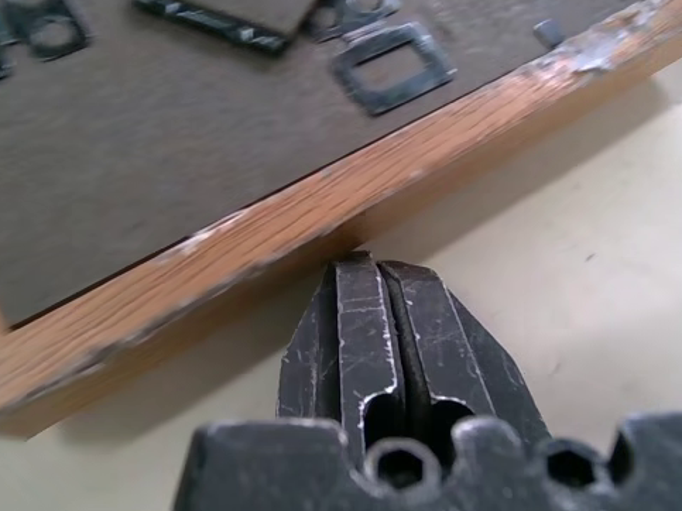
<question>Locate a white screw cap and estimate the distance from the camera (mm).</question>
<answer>This image doesn't seem to have a white screw cap in it.</answer>
